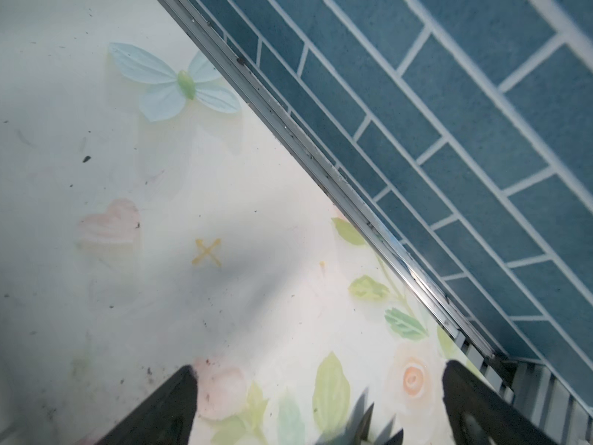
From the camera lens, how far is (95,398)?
0.16 m

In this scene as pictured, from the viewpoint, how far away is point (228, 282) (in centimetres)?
20.0

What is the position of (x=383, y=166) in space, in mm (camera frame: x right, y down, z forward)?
(95, -56, 265)

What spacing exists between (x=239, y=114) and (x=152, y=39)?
10.5 centimetres

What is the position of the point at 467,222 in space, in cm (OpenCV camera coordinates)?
(16.2, 0.0, 22.5)

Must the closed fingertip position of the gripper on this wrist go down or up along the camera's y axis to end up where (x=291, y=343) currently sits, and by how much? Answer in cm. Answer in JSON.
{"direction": "down", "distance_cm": 3.5}

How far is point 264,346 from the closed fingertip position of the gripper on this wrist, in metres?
0.11

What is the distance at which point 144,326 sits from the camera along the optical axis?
0.577ft

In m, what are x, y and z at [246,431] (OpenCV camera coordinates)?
(-0.033, 0.132, 0.168)

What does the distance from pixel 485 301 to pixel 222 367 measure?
0.28m

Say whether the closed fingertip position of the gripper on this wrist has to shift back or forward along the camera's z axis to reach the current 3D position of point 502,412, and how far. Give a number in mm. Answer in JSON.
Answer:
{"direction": "back", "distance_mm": 30}

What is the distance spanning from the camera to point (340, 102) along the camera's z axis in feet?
0.86

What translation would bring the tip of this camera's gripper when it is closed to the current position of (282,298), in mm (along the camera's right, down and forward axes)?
(-17, 5, 114)

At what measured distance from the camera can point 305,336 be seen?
0.655 feet

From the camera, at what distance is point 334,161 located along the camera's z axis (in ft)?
1.05

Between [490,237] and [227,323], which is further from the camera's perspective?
[490,237]

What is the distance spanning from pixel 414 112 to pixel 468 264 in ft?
0.52

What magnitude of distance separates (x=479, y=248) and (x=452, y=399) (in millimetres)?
199

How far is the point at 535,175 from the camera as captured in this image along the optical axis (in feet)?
0.55

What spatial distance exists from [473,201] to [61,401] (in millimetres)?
319

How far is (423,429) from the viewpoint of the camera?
0.645 ft

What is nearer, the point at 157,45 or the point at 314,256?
the point at 314,256

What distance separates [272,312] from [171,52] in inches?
9.99

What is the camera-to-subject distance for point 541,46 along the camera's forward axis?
0.442 ft
